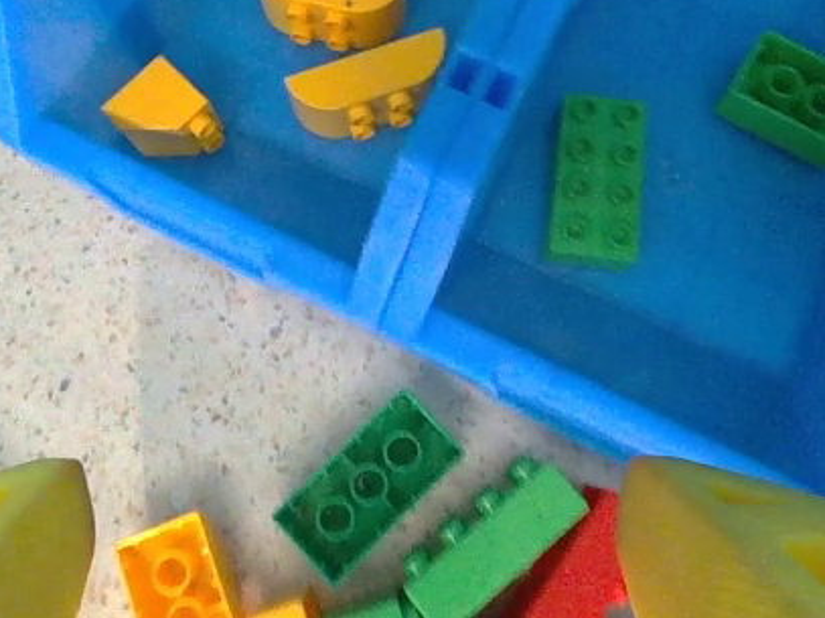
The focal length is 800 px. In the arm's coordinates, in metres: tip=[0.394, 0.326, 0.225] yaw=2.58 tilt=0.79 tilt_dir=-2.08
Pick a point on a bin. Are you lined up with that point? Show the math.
Bin: at (197, 227)
Going straight down, the gripper lands at: (378, 482)
Offset right in the image ~ -0.060 m
Offset up in the image ~ 0.084 m
Image right, in the arm's axes = (cos(yaw), sin(yaw)) = (cos(2.58), sin(2.58)) = (-0.846, 0.533)
Image up, in the arm's axes = (-sin(yaw), cos(yaw)) = (-0.533, -0.846)
Move = offset right * image right + offset up * image up = -0.060 * (-0.846, 0.533) + 0.084 * (-0.533, -0.846) = (0.006, -0.103) m
New position = tip + move = (0.394, 0.326) + (0.006, -0.103) = (0.400, 0.223) m
Length of the move = sqrt(0.006**2 + (-0.103)**2) = 0.103 m
Lined up (within 0.02 m)? 0.103 >= 0.02, so no
